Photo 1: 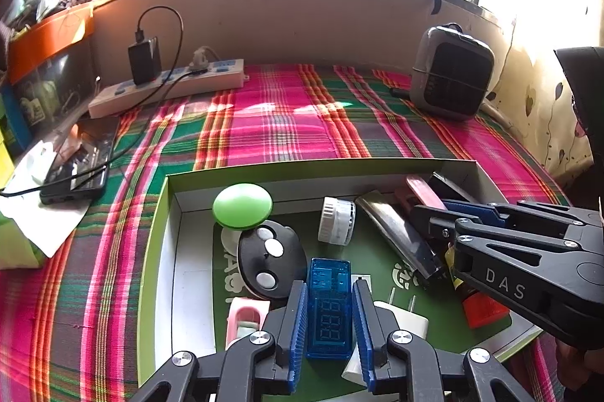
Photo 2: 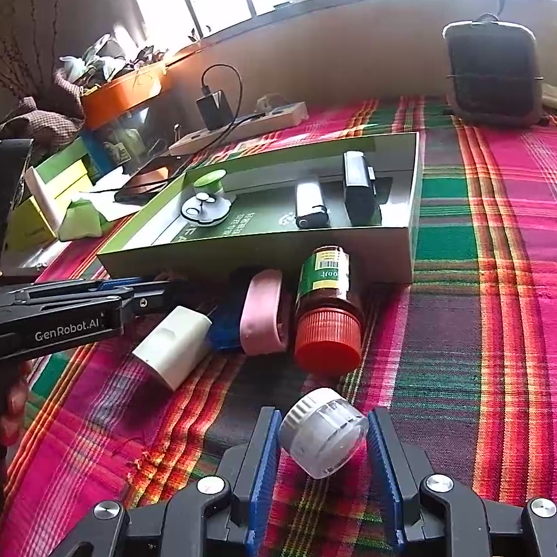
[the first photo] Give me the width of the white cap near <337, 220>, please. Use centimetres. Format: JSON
{"estimate_cm": 2.0}

